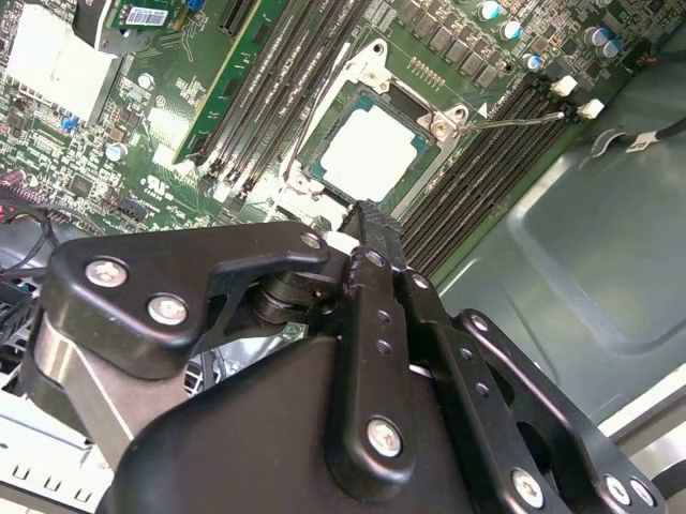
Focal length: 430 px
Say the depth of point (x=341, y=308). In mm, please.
98
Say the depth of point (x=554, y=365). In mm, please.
174
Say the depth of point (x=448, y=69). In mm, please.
221
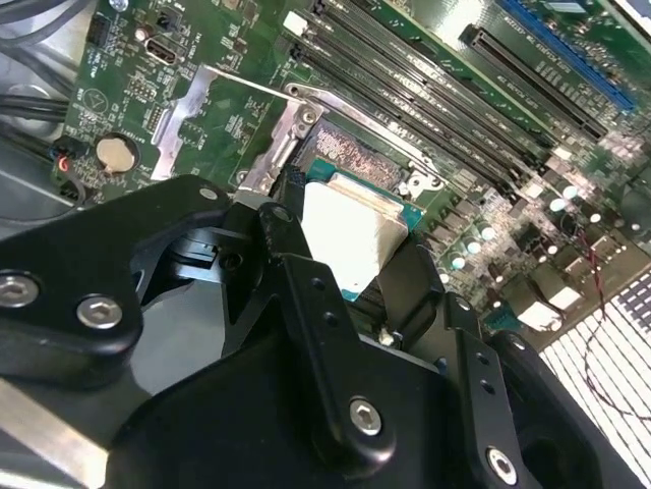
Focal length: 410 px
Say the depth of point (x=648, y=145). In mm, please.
219
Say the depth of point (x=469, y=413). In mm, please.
75
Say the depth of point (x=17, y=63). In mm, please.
212
